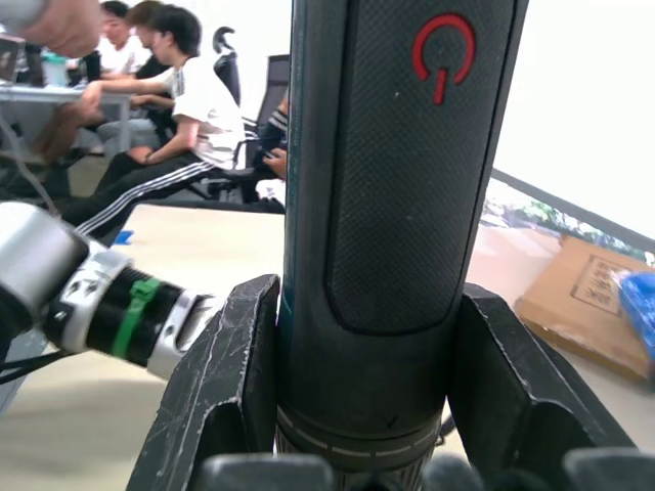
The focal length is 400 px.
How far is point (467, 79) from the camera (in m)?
0.06
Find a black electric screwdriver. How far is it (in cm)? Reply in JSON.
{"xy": [399, 99], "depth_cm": 5.7}
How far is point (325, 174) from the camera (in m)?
0.06
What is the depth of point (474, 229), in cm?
6.8
